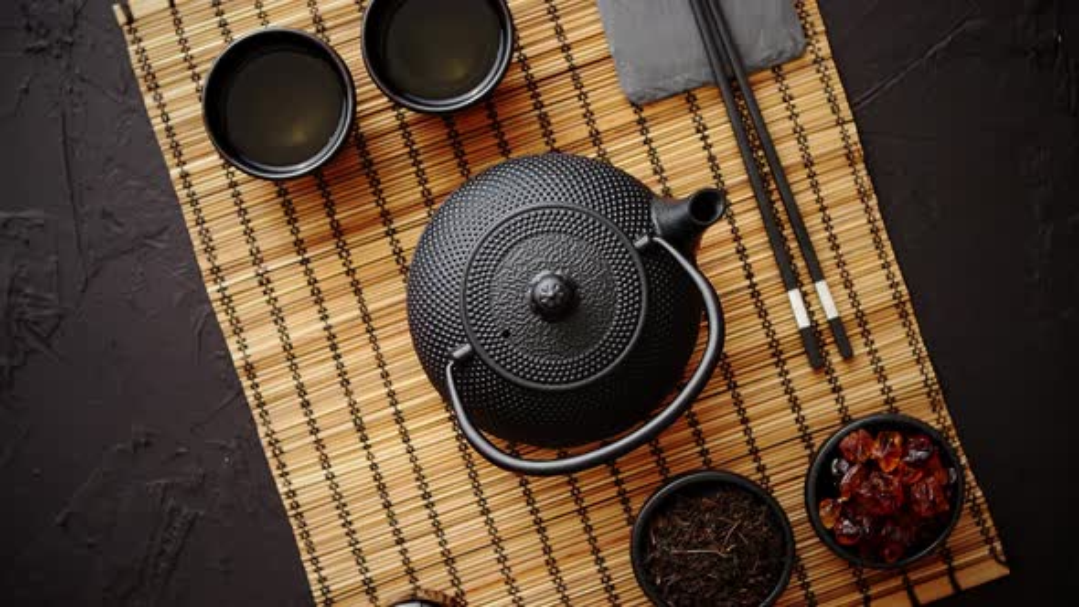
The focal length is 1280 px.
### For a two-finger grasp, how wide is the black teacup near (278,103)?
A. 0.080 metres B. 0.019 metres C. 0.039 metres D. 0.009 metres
A. 0.080 metres

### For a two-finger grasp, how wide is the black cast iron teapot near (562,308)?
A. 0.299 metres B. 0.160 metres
B. 0.160 metres

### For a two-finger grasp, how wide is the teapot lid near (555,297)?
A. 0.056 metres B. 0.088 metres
B. 0.088 metres

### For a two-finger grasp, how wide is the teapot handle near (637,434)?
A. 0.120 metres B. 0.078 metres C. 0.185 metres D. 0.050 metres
A. 0.120 metres

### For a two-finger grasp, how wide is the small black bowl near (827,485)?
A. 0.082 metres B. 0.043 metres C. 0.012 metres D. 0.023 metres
A. 0.082 metres

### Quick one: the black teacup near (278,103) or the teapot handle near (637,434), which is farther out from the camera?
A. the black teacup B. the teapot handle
A. the black teacup

